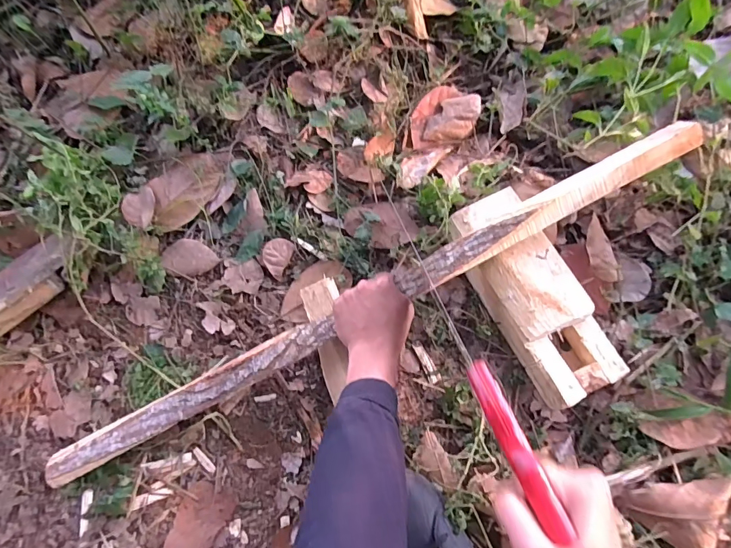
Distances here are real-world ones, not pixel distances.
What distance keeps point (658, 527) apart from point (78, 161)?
83.4 cm

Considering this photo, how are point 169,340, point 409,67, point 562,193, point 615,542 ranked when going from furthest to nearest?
point 409,67 > point 169,340 > point 562,193 > point 615,542

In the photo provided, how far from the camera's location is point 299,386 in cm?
55.1

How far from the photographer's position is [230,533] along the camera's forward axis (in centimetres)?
51.0

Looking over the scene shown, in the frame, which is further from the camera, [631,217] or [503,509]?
[631,217]

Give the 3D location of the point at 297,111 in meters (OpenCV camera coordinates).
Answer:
(-0.103, -0.247, 0.651)

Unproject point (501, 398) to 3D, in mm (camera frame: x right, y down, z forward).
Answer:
(109, 100, 342)

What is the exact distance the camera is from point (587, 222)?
1.921 ft

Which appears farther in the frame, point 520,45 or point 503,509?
point 520,45

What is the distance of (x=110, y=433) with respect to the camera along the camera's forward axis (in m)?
0.519

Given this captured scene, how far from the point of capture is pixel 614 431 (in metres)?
0.501

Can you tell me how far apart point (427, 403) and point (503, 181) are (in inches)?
13.27

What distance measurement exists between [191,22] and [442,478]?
75.1 centimetres

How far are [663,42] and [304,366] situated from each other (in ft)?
2.061

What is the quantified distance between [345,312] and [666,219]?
0.462 m

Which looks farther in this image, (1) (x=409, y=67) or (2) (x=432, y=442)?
(1) (x=409, y=67)

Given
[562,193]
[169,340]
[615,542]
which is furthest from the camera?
[169,340]

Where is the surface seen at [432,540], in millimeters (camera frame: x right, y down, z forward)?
(67, 267, 427)

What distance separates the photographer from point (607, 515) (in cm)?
29.5

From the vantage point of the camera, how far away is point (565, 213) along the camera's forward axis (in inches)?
19.40

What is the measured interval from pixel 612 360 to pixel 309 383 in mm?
367

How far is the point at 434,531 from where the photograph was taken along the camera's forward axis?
1.417 ft

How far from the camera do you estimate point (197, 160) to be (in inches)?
23.38
